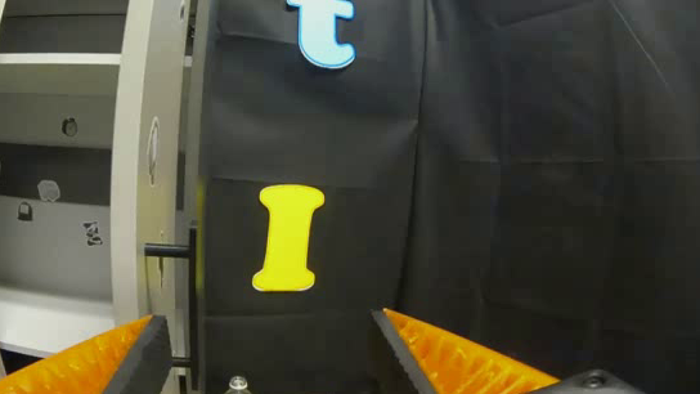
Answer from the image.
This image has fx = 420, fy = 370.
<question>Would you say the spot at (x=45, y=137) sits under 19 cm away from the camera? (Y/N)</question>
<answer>N.</answer>
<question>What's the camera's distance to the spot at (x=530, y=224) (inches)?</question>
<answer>16</answer>
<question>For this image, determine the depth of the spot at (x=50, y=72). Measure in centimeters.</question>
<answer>21</answer>
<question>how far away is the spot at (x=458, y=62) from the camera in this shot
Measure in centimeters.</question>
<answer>51</answer>
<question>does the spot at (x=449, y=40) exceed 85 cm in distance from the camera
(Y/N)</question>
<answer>N.</answer>
